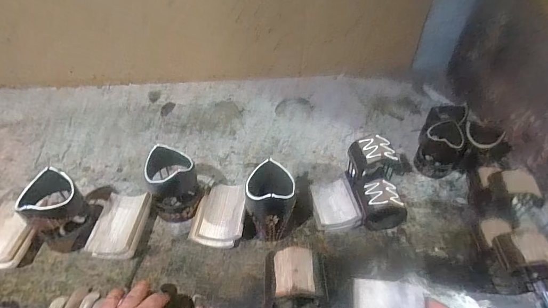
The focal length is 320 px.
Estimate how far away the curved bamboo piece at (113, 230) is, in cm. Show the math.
Opposite edges: (146, 192), (114, 259)
Actual span ≈ 12.8 cm
Apparent span = √((146 - 114)² + (259 - 192)²) = 74 px
Depth = focal length · actual span / apparent span = 320 · 12.8 / 74 = 55.4 cm
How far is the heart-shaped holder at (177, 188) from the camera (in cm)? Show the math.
Opposite edges: (158, 144), (181, 222)
Actual span ≈ 14.3 cm
Apparent span = √((181 - 158)² + (222 - 144)²) = 81 px
Depth = focal length · actual span / apparent span = 320 · 14.3 / 81 = 56.5 cm
